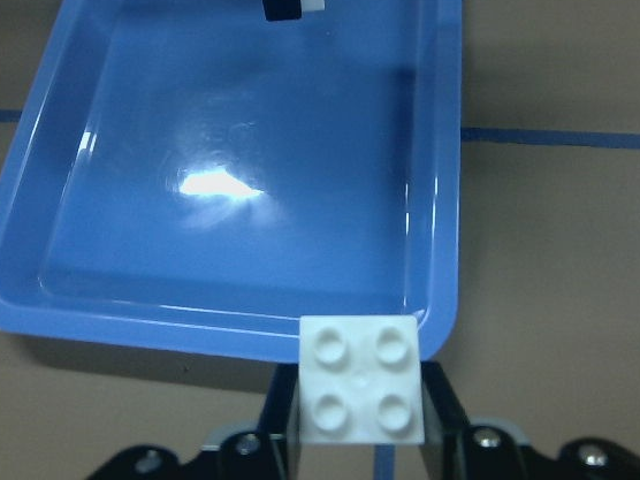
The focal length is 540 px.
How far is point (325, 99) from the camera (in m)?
0.343
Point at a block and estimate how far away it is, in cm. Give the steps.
Pixel: (358, 359)
Edge pixels: (361, 315), (361, 443)
Size in the image = 443 - 315 = 128 px
Actual size ~ 3.3 cm
Depth = focal length * actual size / size in the image = 540 * 3.3 / 128 = 13.9 cm
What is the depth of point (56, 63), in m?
0.346
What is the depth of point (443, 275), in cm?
26.3
